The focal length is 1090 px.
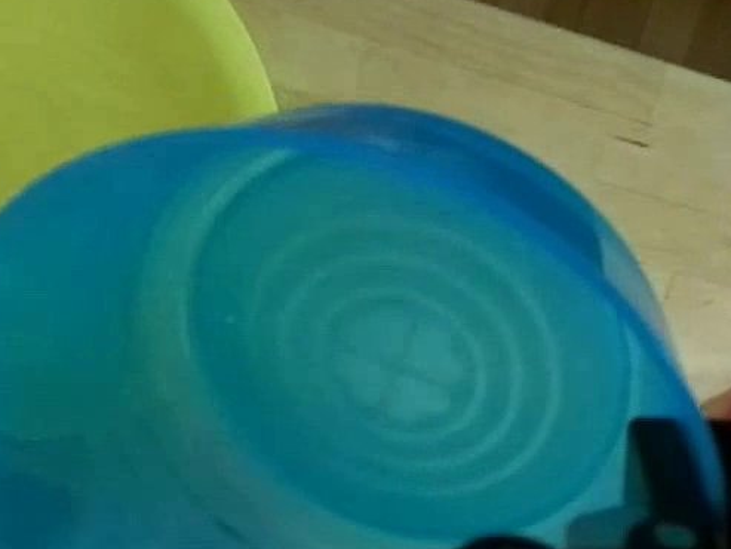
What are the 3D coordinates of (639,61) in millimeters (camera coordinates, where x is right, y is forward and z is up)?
(93, 367, 72)

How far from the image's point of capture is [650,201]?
37.9 cm

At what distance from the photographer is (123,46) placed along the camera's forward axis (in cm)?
38.3

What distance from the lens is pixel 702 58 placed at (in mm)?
1190

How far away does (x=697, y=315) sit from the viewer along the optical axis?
15.28 inches

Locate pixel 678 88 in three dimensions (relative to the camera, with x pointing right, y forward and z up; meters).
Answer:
(0.107, 0.369, 0.063)

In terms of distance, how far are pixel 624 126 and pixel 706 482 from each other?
25.3cm

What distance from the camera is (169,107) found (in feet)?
1.26

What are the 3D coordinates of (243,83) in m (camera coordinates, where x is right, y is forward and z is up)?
(-0.039, 0.376, 0.063)

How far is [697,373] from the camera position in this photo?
15.45 inches

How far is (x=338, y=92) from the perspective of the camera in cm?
37.8

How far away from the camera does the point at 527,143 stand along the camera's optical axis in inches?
14.78

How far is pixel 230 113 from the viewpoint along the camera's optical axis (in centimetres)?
38.3
